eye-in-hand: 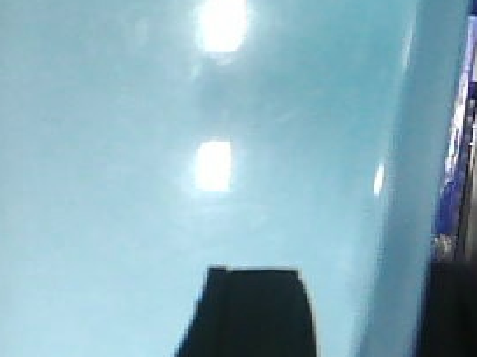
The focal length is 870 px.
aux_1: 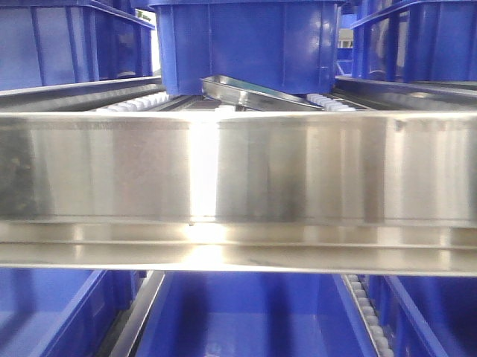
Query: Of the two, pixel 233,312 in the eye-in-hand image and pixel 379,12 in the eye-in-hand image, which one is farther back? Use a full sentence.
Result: Out of pixel 233,312 in the eye-in-hand image and pixel 379,12 in the eye-in-hand image, the one further from the camera is pixel 379,12 in the eye-in-hand image.
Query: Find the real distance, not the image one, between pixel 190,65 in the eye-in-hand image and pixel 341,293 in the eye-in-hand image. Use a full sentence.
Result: Between pixel 190,65 in the eye-in-hand image and pixel 341,293 in the eye-in-hand image, the distance is 7cm.
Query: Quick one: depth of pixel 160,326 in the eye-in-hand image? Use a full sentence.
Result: The z-distance from the camera to pixel 160,326 in the eye-in-hand image is 20cm.
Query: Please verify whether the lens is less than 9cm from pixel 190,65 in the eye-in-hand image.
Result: no
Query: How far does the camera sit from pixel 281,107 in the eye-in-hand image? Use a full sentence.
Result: From the look of it, pixel 281,107 in the eye-in-hand image is 21cm from the camera.
